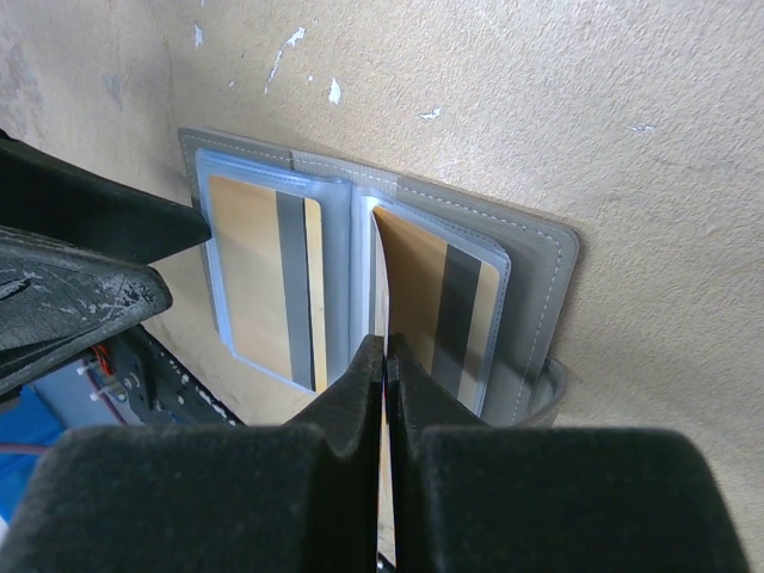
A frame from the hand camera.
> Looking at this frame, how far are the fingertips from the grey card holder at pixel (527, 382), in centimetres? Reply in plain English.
Measured from the fingertips, the grey card holder at pixel (527, 382) is 4.6 centimetres away.
